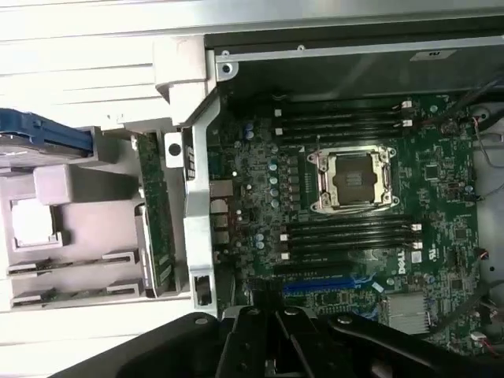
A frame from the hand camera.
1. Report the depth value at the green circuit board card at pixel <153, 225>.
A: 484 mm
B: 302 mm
B
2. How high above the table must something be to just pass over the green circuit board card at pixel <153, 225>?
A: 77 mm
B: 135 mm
A
